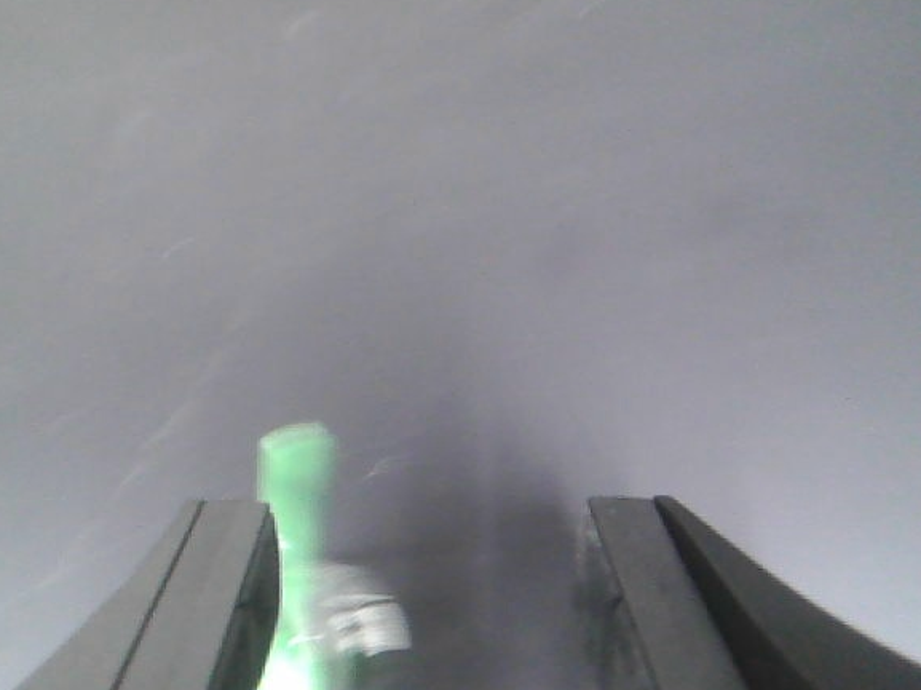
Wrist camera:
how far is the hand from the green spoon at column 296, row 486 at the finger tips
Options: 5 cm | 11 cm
11 cm

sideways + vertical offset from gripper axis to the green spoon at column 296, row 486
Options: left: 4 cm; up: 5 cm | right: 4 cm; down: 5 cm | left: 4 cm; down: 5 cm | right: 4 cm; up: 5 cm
left: 4 cm; down: 5 cm

